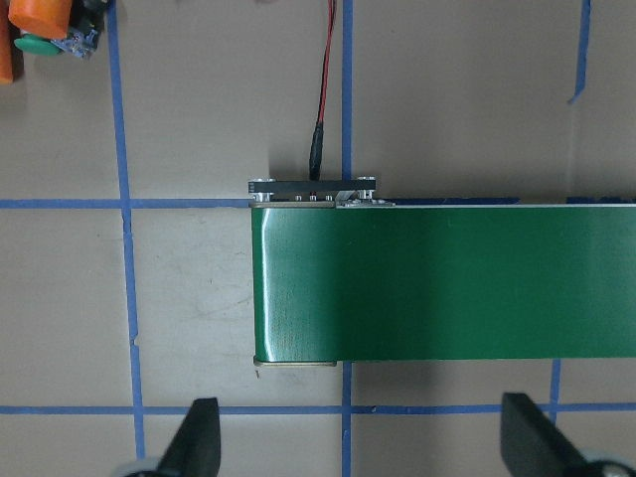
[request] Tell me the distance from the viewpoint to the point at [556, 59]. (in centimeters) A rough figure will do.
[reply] 48 centimeters.
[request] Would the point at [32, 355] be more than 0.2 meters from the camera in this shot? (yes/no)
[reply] Yes.
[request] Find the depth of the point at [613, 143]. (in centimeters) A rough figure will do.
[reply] 49 centimeters.
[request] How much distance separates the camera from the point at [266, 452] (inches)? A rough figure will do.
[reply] 21 inches.
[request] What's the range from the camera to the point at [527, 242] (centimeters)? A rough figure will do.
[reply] 43 centimeters.
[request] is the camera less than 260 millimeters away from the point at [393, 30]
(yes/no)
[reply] No.
